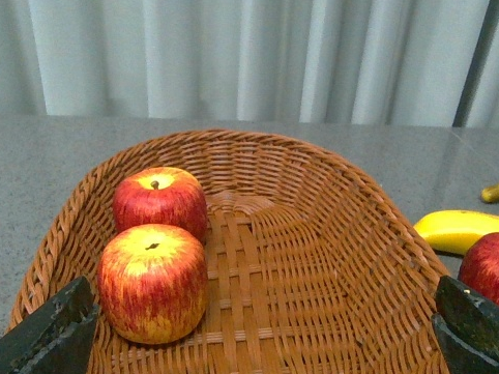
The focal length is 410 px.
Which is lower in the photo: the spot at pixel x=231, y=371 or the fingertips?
The spot at pixel x=231, y=371.
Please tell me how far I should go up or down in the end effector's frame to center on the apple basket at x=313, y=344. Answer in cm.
Down: 14.1 cm.
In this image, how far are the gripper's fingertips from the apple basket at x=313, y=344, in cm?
Around 18.0 cm.
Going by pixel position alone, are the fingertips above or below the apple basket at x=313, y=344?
Above.
